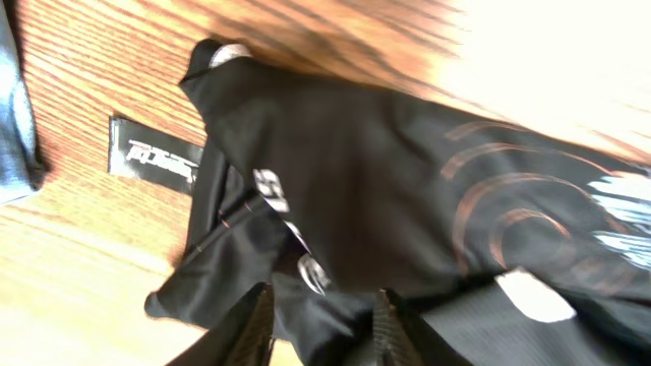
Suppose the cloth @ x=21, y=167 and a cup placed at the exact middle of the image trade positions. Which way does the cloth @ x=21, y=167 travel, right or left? Right
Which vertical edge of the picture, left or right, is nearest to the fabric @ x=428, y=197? Right
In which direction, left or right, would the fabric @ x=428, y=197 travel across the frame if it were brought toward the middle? Left
